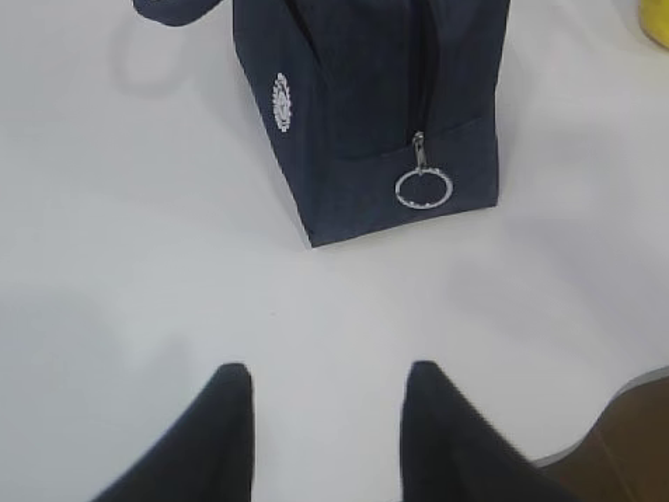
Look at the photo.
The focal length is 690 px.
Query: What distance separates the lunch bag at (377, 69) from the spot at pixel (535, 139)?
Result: 17.0 cm
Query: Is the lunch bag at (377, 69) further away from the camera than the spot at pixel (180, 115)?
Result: no
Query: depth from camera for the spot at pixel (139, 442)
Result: 37.4 cm
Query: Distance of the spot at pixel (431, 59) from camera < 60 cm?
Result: yes
